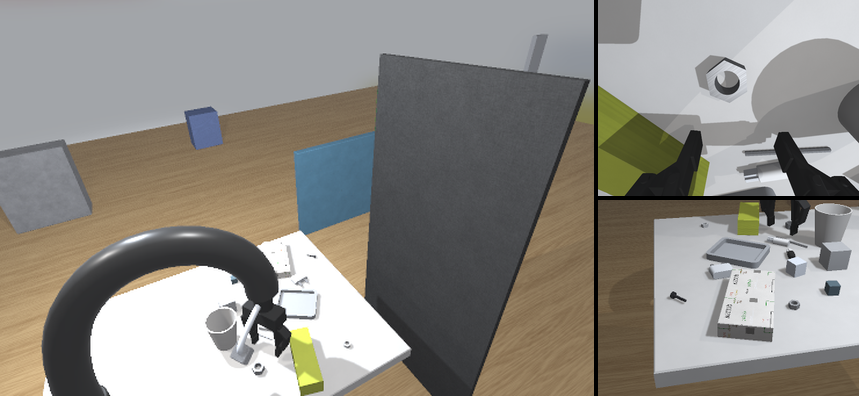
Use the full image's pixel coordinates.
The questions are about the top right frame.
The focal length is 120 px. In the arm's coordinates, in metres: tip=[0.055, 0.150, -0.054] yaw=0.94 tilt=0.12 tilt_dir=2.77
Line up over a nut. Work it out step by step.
Nut: at (724, 91)
Where the gripper would land: (738, 128)
Gap right in the image: about -0.013 m
Gap up in the image: about 0.042 m
Image right, in the arm's axes = (cos(yaw), sin(yaw)) = (cos(0.94), sin(0.94)) = (0.590, 0.808)
Image up, in the arm's axes = (-sin(yaw), cos(yaw)) = (-0.808, 0.590)
Move = gap right * image right + gap up * image up = -0.013 * (0.590, 0.808) + 0.042 * (-0.808, 0.590) = (-0.042, 0.014) m
Goal = tip + move = (0.055, 0.150) + (-0.042, 0.014) = (0.013, 0.164) m
Length of the move = sqrt((-0.042)^2 + 0.014^2) = 0.044 m
Lined up already (within 0.02 m)? 0.044 >= 0.02, so no
